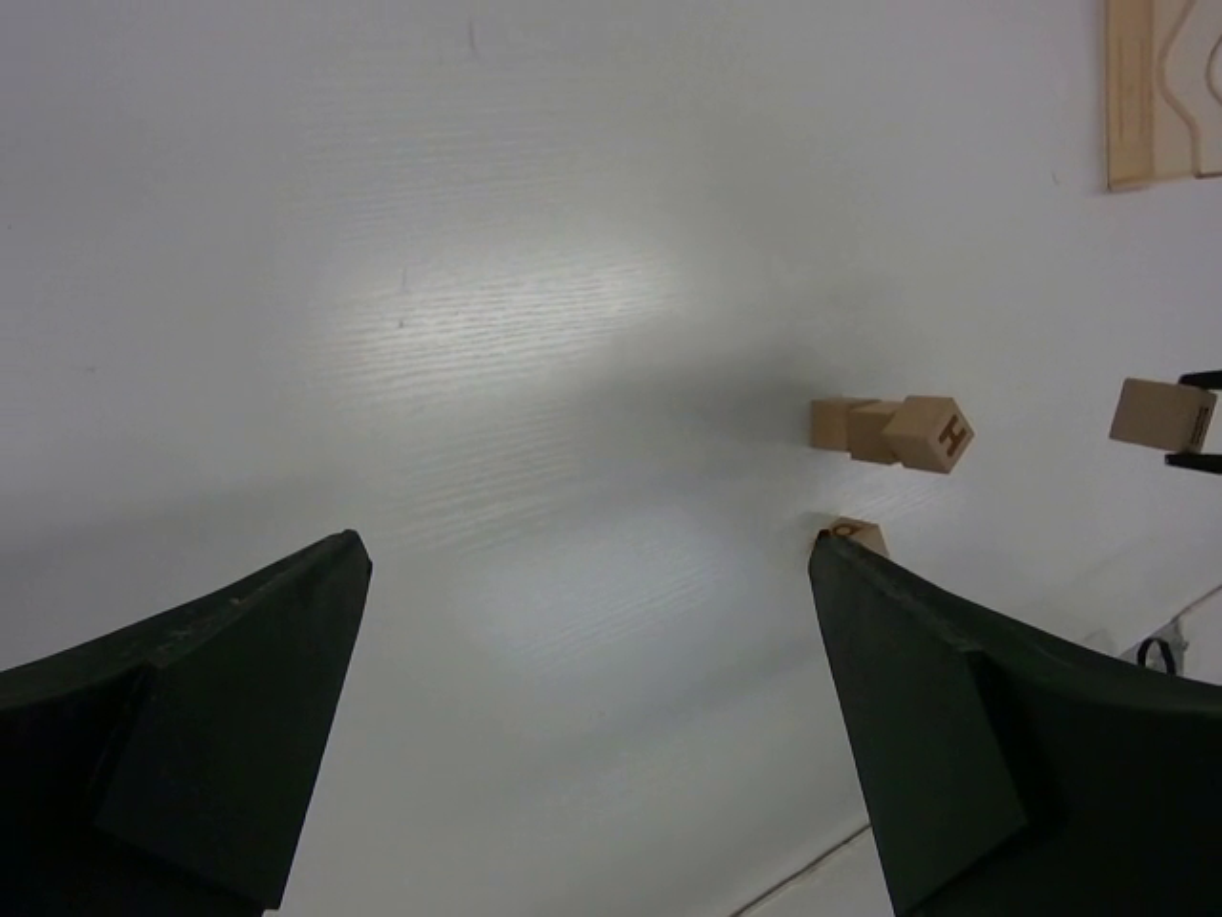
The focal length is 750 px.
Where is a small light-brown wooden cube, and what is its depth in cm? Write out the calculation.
Location: (867, 421)
Endpoints: (874, 402), (874, 463)
Size in the image = 463 − 402 = 61 px
Real size ≈ 3.5 cm
Depth = focal length × real size / size in the image = 750 × 3.5 / 61 = 43.0 cm
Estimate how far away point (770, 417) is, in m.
0.444
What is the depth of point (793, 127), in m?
0.430
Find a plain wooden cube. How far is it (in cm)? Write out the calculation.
Location: (1159, 415)
Endpoints: (1156, 447), (1171, 384)
Size in the image = √((1171 − 1156)² + (447 − 384)²) = 65 px
Real size ≈ 3.0 cm
Depth = focal length × real size / size in the image = 750 × 3.0 / 65 = 34.6 cm
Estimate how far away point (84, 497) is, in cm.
28.1
